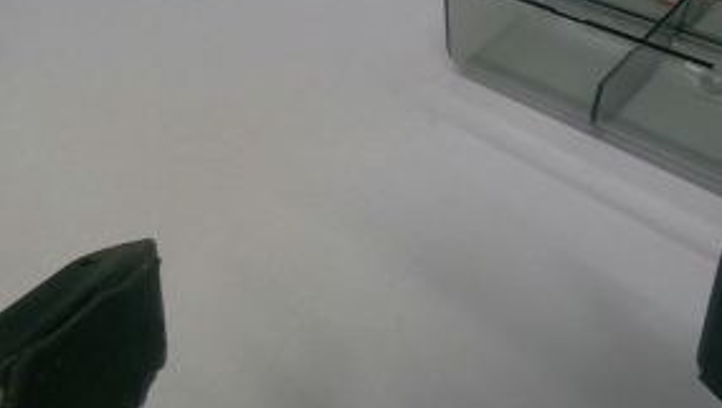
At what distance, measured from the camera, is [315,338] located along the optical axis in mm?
158

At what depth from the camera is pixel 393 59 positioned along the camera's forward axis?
233 mm

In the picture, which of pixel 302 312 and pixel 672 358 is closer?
pixel 672 358

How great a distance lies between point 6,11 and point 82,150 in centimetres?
13.7

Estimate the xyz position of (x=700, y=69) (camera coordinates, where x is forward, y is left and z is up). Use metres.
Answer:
(0.142, -0.088, 0.035)

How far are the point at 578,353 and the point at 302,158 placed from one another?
0.115m

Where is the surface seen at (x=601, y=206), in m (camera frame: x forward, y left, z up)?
(0.173, -0.076, -0.001)

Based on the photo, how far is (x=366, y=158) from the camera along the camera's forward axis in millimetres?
200

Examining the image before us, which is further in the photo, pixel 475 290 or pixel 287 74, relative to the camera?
pixel 287 74

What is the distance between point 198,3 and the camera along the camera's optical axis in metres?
0.281

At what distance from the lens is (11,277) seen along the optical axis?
0.188 meters

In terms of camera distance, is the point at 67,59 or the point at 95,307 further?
the point at 67,59

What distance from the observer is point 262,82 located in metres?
0.235

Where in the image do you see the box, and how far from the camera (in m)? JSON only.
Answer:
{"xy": [713, 67], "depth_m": 0.140}

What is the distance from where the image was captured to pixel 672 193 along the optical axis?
0.172 m

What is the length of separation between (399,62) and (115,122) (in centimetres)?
12.0

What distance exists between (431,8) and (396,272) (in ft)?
0.455

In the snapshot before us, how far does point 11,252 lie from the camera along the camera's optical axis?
0.195 meters
